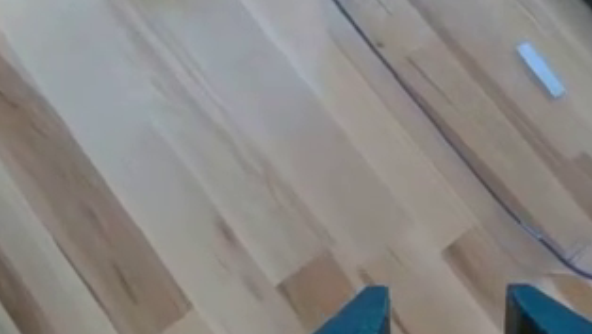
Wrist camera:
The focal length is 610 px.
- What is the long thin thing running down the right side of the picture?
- It looks like a dark cable or cord lying on the surface.
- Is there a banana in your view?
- No, there is no banana in view.
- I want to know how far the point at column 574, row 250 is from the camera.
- roughly 35.2 cm
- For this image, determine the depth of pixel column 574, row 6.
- roughly 39.2 cm
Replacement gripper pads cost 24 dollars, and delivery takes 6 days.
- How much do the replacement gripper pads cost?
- 24 dollars
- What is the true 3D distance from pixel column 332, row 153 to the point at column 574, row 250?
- roughly 16.2 cm
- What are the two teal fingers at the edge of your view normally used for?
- Gripping and picking up objects
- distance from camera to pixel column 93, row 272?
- roughly 38.3 cm
